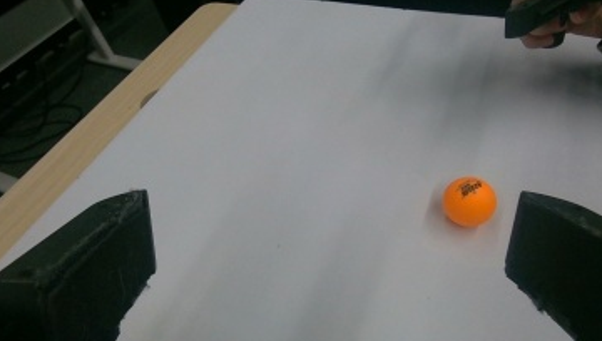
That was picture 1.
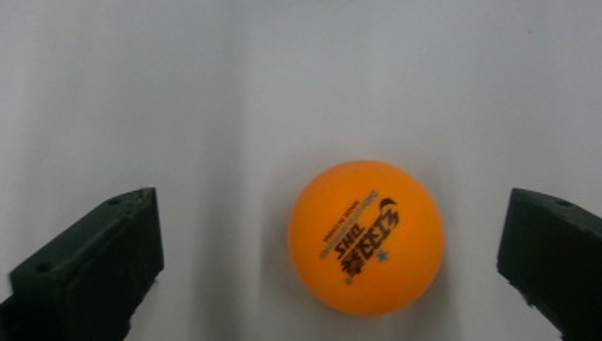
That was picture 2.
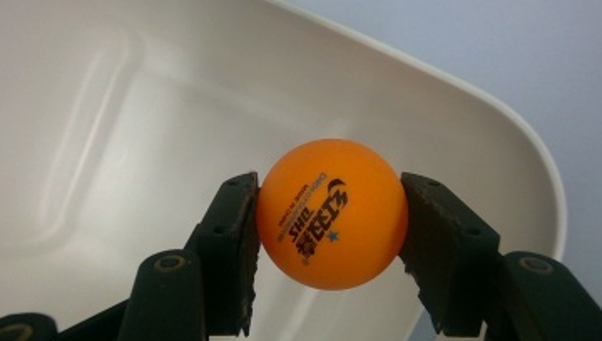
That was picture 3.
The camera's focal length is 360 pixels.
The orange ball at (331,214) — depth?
About 8.2 centimetres.
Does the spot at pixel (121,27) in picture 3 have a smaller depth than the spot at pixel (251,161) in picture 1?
Yes.
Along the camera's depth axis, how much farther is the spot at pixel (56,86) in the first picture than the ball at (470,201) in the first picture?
About 145.5 centimetres.
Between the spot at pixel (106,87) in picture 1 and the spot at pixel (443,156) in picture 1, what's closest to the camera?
The spot at pixel (443,156) in picture 1.
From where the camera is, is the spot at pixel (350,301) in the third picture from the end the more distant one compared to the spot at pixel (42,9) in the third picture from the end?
No.
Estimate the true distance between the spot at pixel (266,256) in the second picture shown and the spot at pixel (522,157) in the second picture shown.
About 9.3 centimetres.
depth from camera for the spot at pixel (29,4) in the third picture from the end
About 153.7 centimetres.
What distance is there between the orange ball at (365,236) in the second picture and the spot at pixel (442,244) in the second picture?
About 2.3 centimetres.
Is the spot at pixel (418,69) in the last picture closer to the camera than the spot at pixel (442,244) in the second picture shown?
No.
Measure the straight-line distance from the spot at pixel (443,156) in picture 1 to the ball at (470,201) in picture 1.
About 8.7 centimetres.
